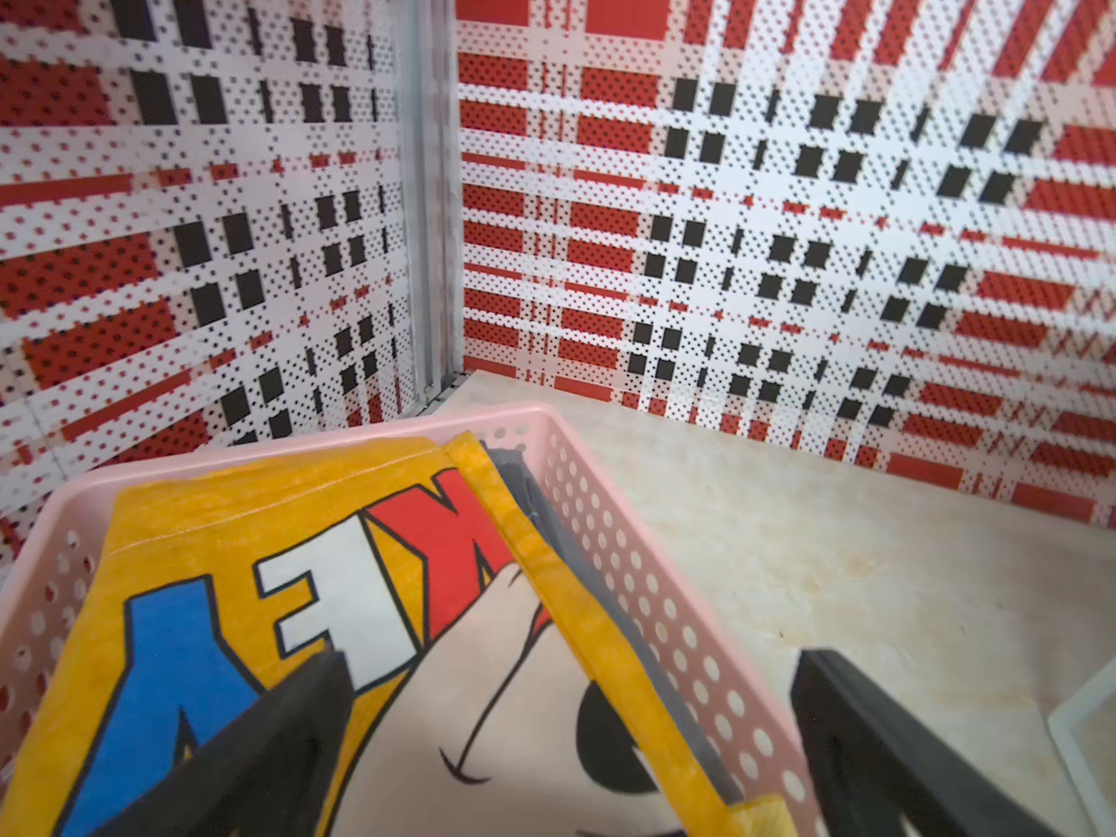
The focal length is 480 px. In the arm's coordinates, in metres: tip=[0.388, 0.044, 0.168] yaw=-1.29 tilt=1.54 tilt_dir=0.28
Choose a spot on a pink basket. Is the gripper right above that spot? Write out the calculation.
Pink basket: pixel (620, 551)
Going straight down, the gripper lands: below the picture
Error right in the picture ≈ 0.038 m
Error up in the picture ≈ 0.132 m
Picture right, in the arm's axes = (cos(yaw), sin(yaw)) = (cos(-1.29), sin(-1.29)) = (0.277, -0.961)
Picture up, in the arm's axes = (-sin(yaw), cos(yaw)) = (0.961, 0.277)
Move = error right × picture right + error up × picture up = 0.038 × (0.277, -0.961) + 0.132 × (0.961, 0.277) = (0.137, 0.000) m
New position = tip + move = (0.388, 0.044) + (0.137, 0.000) = (0.525, 0.044) m
Length of the move = √(0.137² + 0.000²) = 0.137 m
Lined up (within 0.02 m)? 0.137 ≥ 0.02, so no
